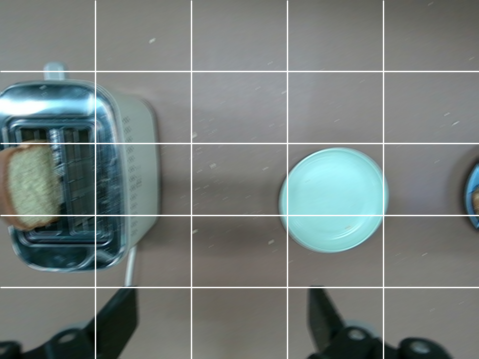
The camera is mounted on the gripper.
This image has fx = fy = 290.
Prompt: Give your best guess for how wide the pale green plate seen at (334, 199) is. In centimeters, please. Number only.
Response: 20.0

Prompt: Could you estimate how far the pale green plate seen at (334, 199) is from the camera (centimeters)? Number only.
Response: 55.0

